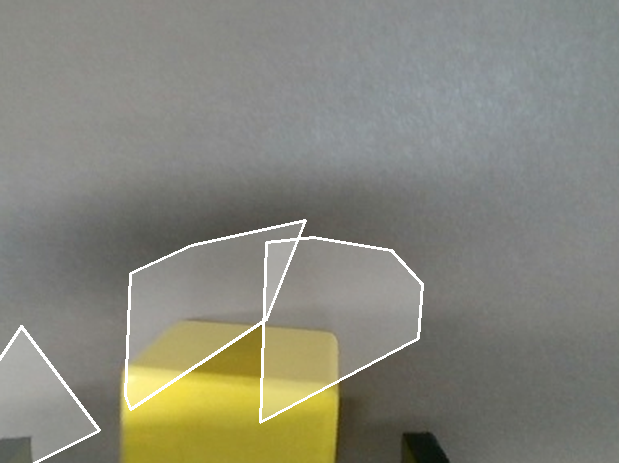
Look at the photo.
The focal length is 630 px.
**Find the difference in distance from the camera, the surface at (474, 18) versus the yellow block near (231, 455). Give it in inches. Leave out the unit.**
1.2

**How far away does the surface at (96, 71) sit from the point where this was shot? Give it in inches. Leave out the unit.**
7.1

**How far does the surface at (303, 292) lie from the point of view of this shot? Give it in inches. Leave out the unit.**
7.3

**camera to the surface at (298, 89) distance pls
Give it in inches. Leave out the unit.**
7.1

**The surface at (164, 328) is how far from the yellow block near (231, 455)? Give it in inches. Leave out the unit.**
2.1

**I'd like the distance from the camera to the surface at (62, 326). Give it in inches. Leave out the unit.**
7.4

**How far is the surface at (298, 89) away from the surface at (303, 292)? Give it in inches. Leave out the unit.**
2.3

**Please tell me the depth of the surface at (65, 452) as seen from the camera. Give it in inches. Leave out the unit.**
7.6

